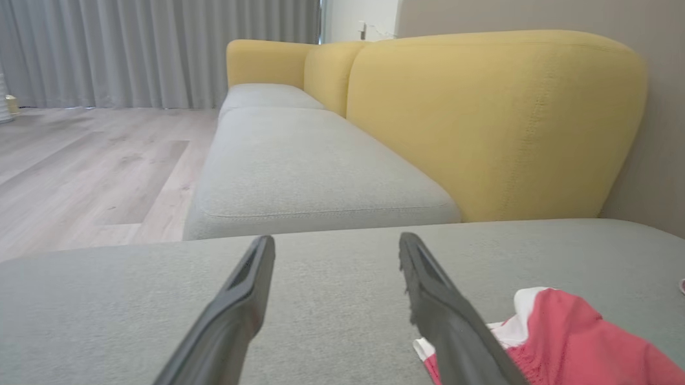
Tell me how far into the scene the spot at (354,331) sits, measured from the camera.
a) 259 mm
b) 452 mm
a
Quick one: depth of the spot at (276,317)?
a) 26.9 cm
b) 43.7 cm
a
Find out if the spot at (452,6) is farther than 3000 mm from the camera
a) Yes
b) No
b
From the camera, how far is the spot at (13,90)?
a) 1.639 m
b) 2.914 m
b
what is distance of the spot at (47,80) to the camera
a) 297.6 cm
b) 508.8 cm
a
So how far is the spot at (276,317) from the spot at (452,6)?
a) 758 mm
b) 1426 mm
b
